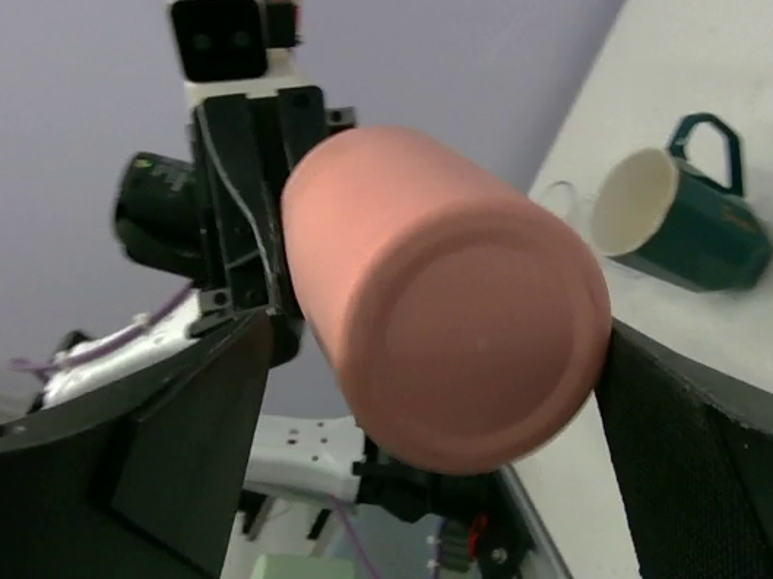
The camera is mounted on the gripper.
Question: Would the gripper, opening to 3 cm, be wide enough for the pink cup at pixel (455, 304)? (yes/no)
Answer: No.

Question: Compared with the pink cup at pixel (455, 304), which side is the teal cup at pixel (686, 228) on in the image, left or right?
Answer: Right.

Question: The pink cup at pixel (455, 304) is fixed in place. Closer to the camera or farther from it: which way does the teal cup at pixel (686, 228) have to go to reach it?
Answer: Closer.

